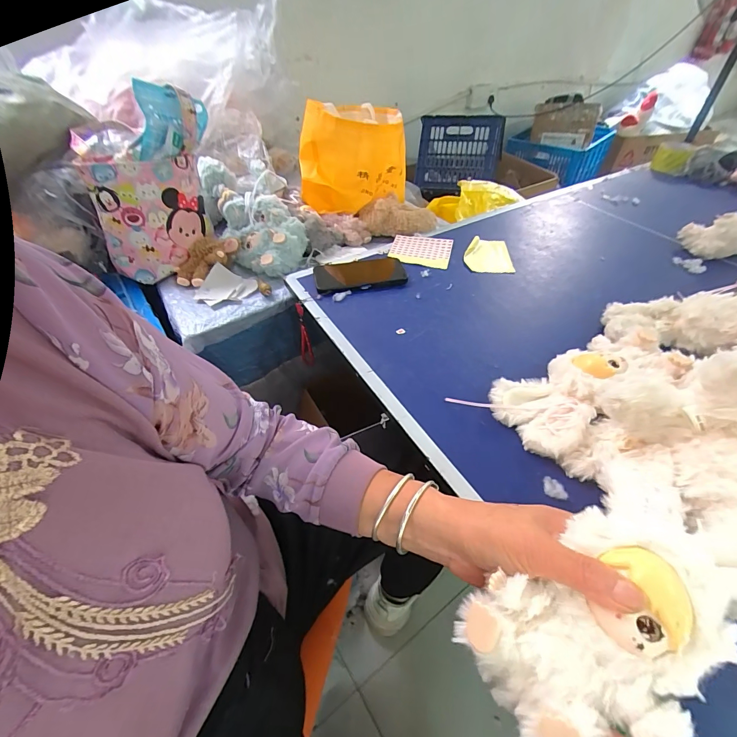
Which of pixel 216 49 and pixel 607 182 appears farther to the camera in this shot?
pixel 607 182

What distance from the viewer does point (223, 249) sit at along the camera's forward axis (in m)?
0.689

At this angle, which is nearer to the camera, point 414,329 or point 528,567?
point 528,567

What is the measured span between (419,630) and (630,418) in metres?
0.639

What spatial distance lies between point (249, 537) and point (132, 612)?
0.164 meters

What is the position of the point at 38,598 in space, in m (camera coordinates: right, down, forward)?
(-0.156, 0.108, 0.167)

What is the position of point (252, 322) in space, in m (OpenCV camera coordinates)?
(-0.207, -0.083, 0.633)

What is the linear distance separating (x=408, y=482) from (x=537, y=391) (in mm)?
232

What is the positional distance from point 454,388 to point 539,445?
12.6 centimetres

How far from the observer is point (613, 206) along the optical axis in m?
0.856

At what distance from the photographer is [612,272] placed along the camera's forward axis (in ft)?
2.193

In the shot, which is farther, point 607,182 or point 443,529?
point 607,182

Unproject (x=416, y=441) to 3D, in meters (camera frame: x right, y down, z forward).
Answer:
(0.057, 0.087, 0.424)

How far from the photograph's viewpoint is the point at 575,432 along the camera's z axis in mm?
389

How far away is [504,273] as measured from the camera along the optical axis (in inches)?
26.48

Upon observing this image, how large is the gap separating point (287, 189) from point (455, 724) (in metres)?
1.120

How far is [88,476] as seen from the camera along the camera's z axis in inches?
7.34

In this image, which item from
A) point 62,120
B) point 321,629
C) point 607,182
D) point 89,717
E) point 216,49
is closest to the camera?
point 89,717

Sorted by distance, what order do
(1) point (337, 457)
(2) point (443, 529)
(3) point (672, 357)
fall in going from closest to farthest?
(2) point (443, 529), (1) point (337, 457), (3) point (672, 357)

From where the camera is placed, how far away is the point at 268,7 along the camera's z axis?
81.4 cm

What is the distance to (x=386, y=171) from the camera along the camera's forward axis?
757 millimetres

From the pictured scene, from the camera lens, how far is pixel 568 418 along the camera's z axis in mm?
405

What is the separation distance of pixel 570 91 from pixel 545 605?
94.28 inches
